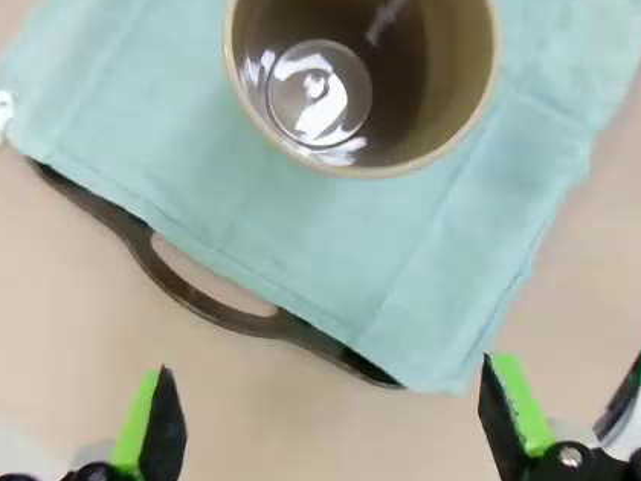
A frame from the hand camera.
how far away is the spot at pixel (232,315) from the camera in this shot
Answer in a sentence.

Judging by eye, the spot at pixel (232,315) is 298 millimeters from the camera.

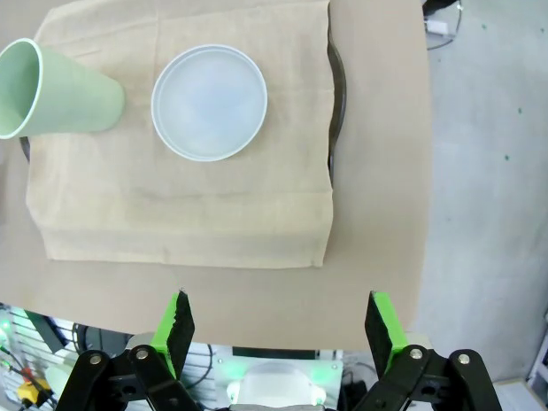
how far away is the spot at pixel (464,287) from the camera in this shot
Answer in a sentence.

Judging by eye, the spot at pixel (464,287) is 1287 millimeters from the camera.

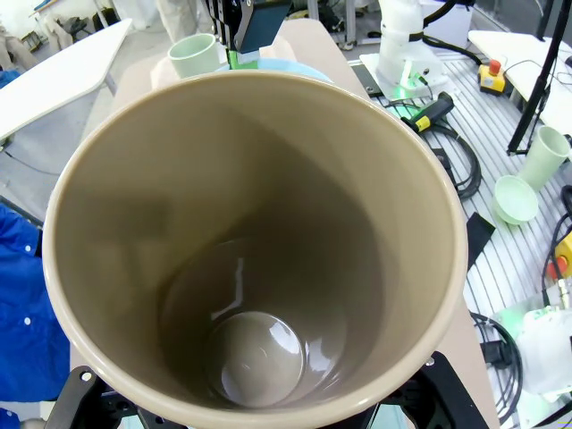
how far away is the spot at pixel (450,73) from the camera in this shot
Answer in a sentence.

Judging by eye, the spot at pixel (450,73) is 844 millimeters from the camera.

